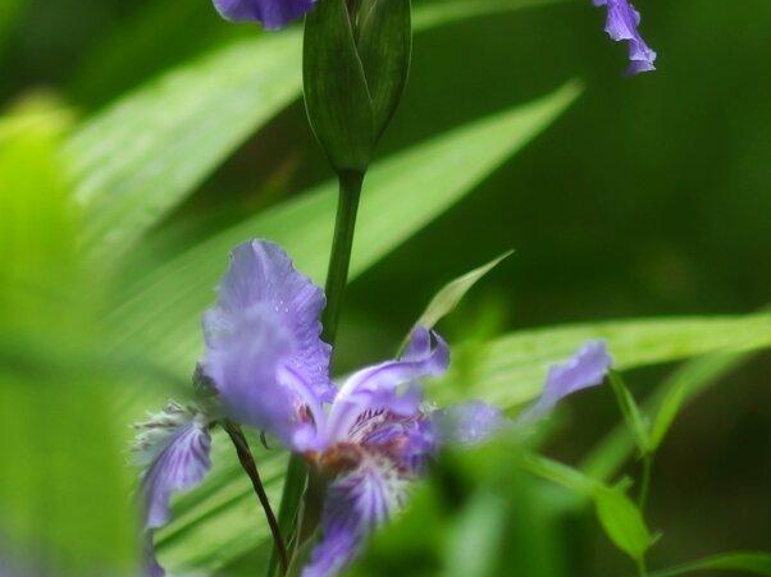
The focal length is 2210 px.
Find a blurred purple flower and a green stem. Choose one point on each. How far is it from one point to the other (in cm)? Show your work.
Blurred purple flower: at (316, 408), depth ≈ 37.9 cm
Green stem: at (332, 325), depth ≈ 39.7 cm
Difference in the image plane ≈ 1.2 cm
Depth difference = 39.7 - 37.9 = 1.8 cm
Distance = √(difference in the image plane² + depth difference²) = √(1.2² + 1.8²) = 2.2 cm
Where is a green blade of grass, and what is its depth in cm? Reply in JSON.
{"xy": [657, 344], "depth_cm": 51.6}
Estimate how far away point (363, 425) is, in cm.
38.0
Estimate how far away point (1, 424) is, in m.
0.30
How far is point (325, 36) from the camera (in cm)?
40.1
